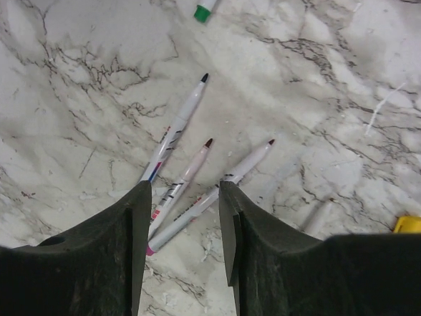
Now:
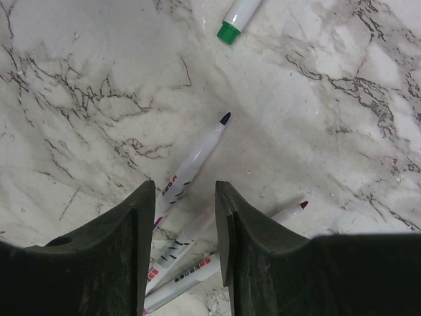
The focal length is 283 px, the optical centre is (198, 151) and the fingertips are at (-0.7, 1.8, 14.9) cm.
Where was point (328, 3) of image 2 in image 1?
out of view
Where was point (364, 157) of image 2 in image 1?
[314, 100]
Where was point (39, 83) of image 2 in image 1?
[65, 66]
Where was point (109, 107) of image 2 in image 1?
[117, 79]
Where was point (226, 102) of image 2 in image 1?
[205, 67]
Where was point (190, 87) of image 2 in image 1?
[178, 57]
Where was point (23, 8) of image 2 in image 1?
[54, 12]
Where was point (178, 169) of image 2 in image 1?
[171, 122]
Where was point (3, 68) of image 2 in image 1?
[39, 57]
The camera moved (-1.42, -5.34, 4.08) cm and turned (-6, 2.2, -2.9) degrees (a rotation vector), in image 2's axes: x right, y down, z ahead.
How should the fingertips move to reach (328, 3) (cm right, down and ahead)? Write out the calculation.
Same point in image 1: out of view, so can't triangulate
Estimated depth ≈ 13.1 cm
Right of the camera = (x - centre x) · depth / focal length = (328 - 198) · 13.1 / 283 = 6.0 cm
Down from the camera = (y - centre y) · depth / focal length = (3 - 151) · 13.1 / 283 = -6.9 cm
Offset = (right, down, depth) - fingertips = (6.0, -6.9, 13.1) - (-0.7, 1.8, 14.9) = (6.7, -8.7, -1.8) cm
Between the fingers? no
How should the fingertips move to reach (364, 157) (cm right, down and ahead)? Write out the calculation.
Same point in image 1: (314, 100)
Lens distortion: small
Without the rotation = (314, 100) rotated by (6, -2.2, 2.9) degrees = (307, 76)
Parallax in y = 76 - 157 = -81 px
Pixels from centre = 76 - 151 = -75 px
Depth = (focal length · move down - pixels from centre · move ahead) / parallax = (283 · (-5.34) - (-75) · 4.08) / (-81) = (-1511.22 - (-306)) / (-81) = -1205.22 / (-81) = 14.9 cm
Right of the camera = (x - centre x) · depth / focal length = (364 - 198) · 14.9 / 283 = 8.7 cm
Down from the camera = (y - centre y) · depth / focal length = (157 - 151) · 14.9 / 283 = 0.3 cm
Offset = (right, down, depth) - fingertips = (8.7, 0.3, 14.9) - (-0.7, 1.8, 14.9) = (9.4, -1.5, 0.0) cm
Between the fingers? no
